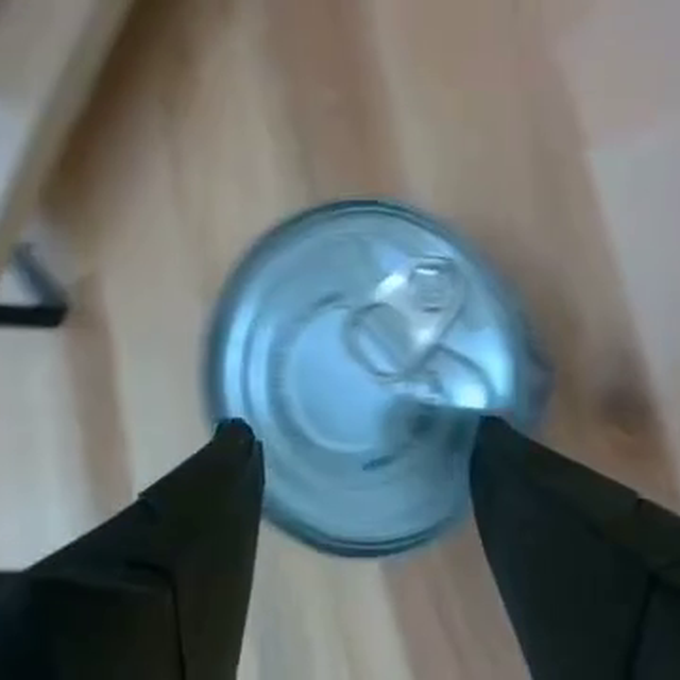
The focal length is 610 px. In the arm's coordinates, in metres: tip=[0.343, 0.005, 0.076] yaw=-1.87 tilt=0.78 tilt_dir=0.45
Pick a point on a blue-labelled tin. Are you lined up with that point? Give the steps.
Blue-labelled tin: at (371, 378)
Where the gripper would land if lowered straight down: (406, 453)
Offset right in the picture ≈ -0.005 m
Offset up in the picture ≈ 0.015 m
Picture right, in the arm's axes = (cos(yaw), sin(yaw)) = (cos(-1.87), sin(-1.87)) = (-0.295, -0.956)
Picture up, in the arm's axes = (-sin(yaw), cos(yaw)) = (0.956, -0.295)
Move = offset right · picture right + offset up · picture up = -0.005 · (-0.295, -0.956) + 0.015 · (0.956, -0.295) = (0.016, 0.000) m
Target = tip + move = (0.343, 0.005) + (0.016, 0.000) = (0.359, 0.005) m
Distance to move = √(0.016² + 0.000²) = 0.016 m
Lined up (within 0.02 m)? 0.016 < 0.02, so yes
